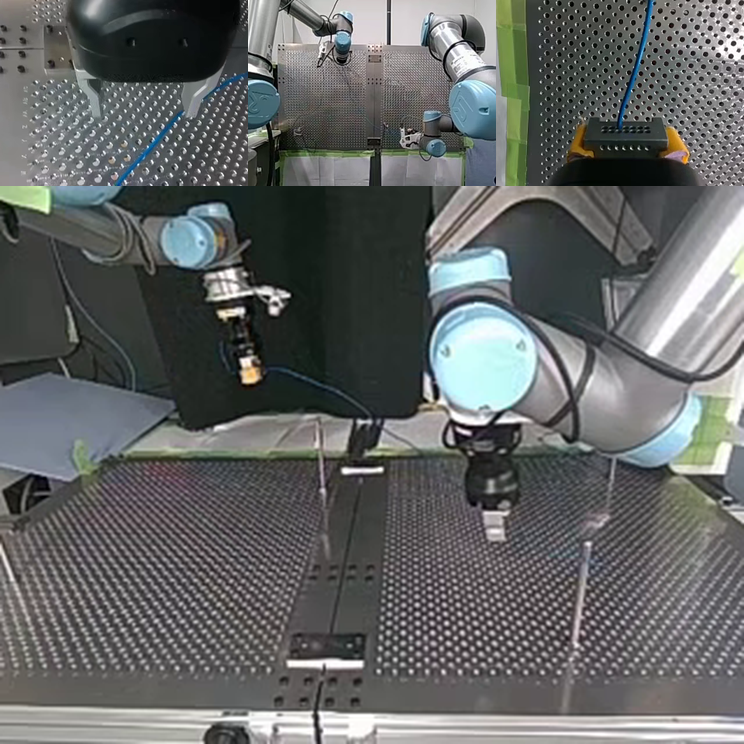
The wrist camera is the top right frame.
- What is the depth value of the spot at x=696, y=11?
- 14.3 inches or so.
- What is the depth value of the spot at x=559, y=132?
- 17.0 inches or so.
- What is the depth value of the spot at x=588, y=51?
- 15.5 inches or so.
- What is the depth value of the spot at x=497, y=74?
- 16.3 inches or so.
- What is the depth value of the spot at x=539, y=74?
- 16.1 inches or so.
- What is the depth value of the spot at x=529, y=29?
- 15.4 inches or so.
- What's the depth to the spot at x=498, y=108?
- 16.9 inches or so.
